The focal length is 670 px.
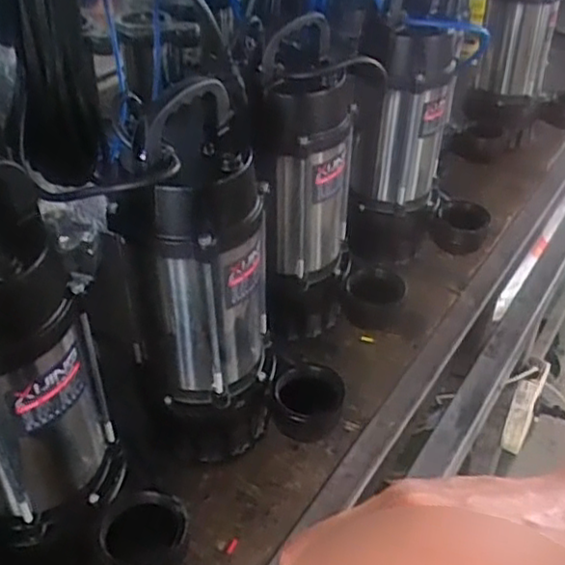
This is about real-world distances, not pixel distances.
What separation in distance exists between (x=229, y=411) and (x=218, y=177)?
25.0 centimetres

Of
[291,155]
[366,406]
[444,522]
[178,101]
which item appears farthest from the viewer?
[366,406]

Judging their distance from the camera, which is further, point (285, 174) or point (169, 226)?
point (285, 174)

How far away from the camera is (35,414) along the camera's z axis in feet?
1.619

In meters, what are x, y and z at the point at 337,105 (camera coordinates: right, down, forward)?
(0.059, -0.188, 0.709)

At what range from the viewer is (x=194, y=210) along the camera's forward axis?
1.768ft

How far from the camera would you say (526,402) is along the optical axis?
3.391 feet

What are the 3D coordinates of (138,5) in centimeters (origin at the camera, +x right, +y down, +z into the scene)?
(-27.1, -52.2, 124.8)

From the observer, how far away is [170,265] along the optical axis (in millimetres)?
574

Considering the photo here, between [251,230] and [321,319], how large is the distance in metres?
0.287

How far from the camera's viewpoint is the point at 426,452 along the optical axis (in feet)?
2.475

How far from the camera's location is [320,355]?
855 millimetres

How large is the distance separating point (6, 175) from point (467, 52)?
97.5cm

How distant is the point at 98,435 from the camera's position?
59.9cm

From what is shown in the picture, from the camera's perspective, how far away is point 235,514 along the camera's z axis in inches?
26.97

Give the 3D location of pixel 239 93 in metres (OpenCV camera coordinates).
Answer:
(-0.041, -0.182, 0.639)

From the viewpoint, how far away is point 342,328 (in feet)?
2.895

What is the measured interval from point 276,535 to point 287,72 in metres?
0.460

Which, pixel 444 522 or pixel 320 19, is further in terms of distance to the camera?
pixel 320 19

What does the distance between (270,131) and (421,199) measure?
33.9 centimetres

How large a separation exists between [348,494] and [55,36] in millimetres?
521

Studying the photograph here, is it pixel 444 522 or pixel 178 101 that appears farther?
pixel 178 101

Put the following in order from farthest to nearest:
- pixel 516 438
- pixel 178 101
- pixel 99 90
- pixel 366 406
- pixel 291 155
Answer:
pixel 99 90, pixel 516 438, pixel 366 406, pixel 291 155, pixel 178 101
